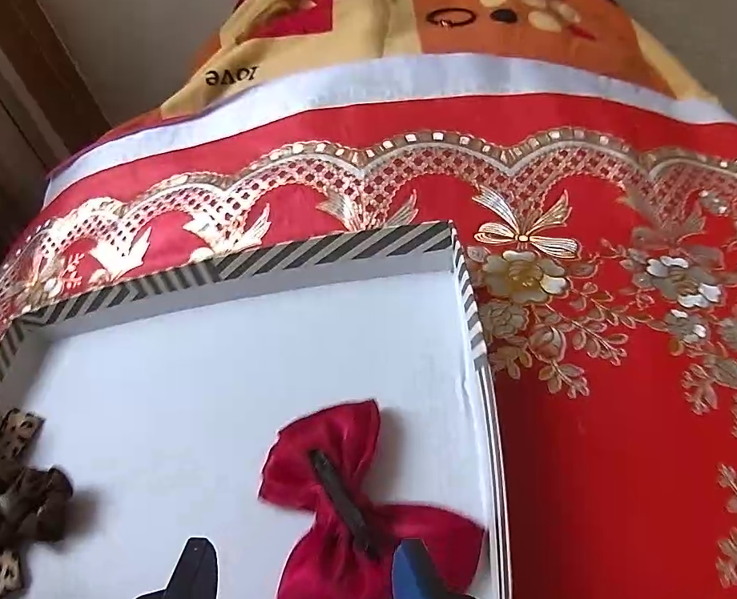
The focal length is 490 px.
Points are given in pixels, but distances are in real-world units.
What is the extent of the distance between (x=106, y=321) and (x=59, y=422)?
83 millimetres

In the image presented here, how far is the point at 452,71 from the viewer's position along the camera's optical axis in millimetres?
372

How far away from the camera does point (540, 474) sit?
197 millimetres

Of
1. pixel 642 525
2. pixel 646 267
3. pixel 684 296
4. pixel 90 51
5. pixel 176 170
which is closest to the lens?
pixel 642 525

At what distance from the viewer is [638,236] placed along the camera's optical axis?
0.973 ft

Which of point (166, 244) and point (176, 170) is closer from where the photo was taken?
point (166, 244)

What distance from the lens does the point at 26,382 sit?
30.4cm

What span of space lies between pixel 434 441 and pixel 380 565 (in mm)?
68

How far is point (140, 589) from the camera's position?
0.181 m

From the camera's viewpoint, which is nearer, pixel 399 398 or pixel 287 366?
pixel 399 398

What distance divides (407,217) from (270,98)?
17.9 centimetres

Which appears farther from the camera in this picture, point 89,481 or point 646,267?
point 646,267

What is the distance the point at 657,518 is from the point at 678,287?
15.0 centimetres

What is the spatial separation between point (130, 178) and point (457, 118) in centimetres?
29.3

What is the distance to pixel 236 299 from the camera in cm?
31.3

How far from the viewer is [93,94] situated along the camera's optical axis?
72.3 centimetres

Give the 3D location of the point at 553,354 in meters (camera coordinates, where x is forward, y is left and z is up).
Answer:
(0.243, -0.096, -0.024)

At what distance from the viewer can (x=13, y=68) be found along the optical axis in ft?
1.856

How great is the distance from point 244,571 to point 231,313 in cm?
16.6

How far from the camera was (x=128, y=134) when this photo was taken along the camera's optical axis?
44.9cm

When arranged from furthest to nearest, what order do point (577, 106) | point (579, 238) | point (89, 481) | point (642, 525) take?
1. point (577, 106)
2. point (579, 238)
3. point (89, 481)
4. point (642, 525)

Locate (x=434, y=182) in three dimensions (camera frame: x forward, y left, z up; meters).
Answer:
(0.345, -0.048, 0.085)

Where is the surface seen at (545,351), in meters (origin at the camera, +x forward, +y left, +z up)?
(0.244, -0.092, -0.023)
